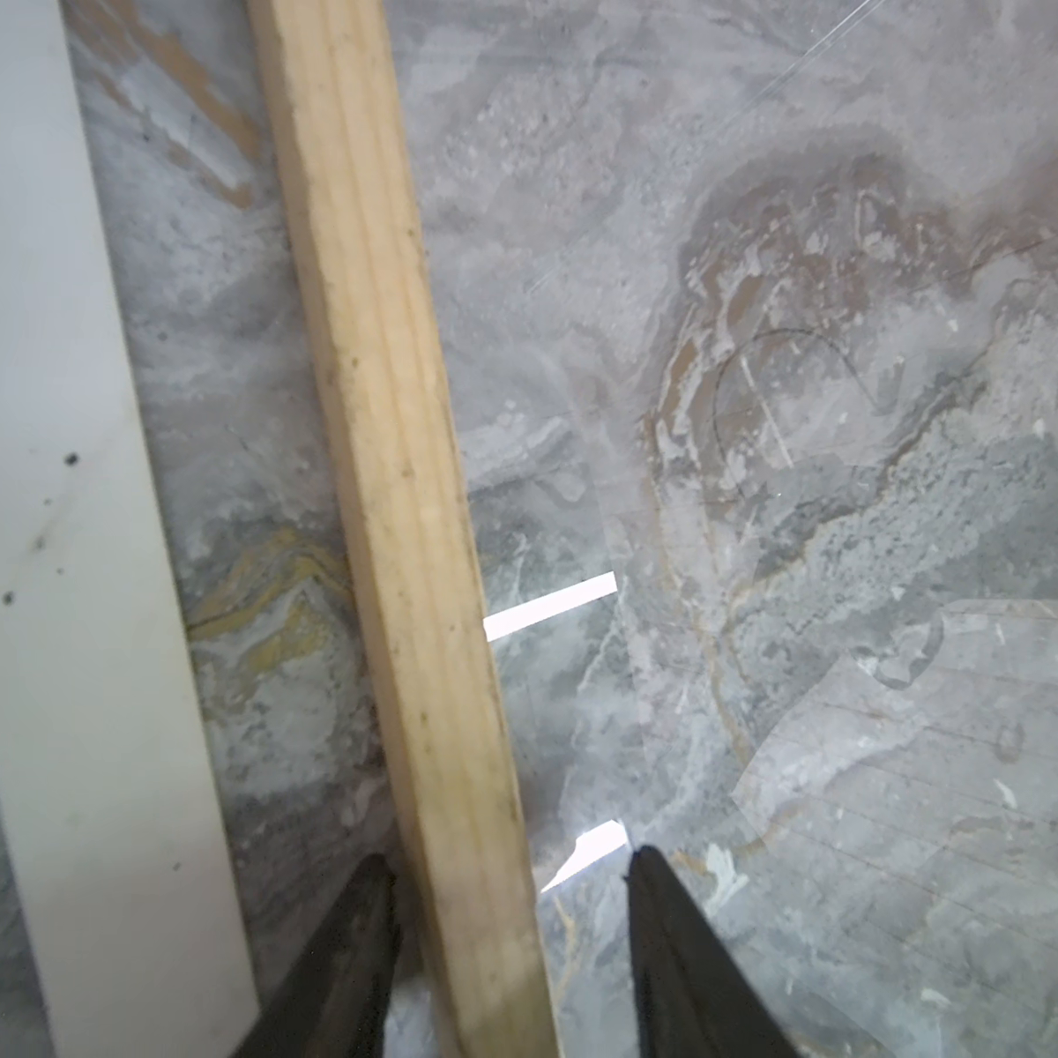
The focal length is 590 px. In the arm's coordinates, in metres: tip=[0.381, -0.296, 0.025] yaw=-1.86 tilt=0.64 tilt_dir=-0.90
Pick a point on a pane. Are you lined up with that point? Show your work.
Pane: at (872, 597)
Spot straight below the gripper: (505, 887)
Error right in the image ≈ 0.102 m
Error up in the image ≈ 0.041 m
Image right, in the arm's axes = (cos(yaw), sin(yaw)) = (cos(-1.86), sin(-1.86)) = (-0.285, -0.958)
Image up, in the arm's axes = (-sin(yaw), cos(yaw)) = (0.958, -0.285)
Move = error right × image right + error up × image up = 0.102 × (-0.285, -0.958) + 0.041 × (0.958, -0.285) = (0.010, -0.109) m
Goal = tip + move = (0.381, -0.296) + (0.010, -0.109) = (0.391, -0.405) m
Distance to move = √(0.010² + (-0.109)²) = 0.109 m
Lined up (within 0.02 m)? 0.109 ≥ 0.02, so no
